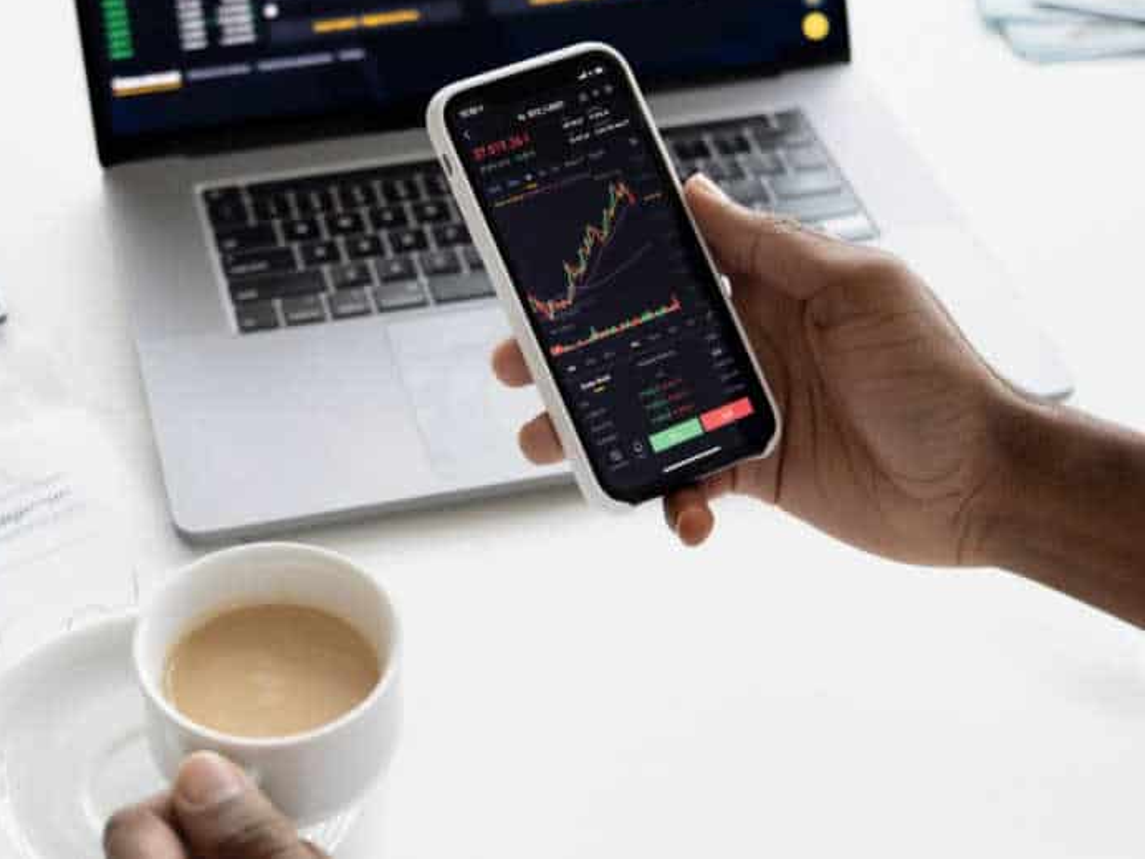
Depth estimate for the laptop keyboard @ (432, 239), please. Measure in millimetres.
Roughly 999 mm from the viewpoint.
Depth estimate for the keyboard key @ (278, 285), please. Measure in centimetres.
Maybe 98 cm.
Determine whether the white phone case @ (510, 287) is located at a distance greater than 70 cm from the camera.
Yes.
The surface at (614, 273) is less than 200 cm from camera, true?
Yes.
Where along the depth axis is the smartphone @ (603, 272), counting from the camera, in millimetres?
862 mm.
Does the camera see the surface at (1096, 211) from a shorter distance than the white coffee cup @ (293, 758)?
No.
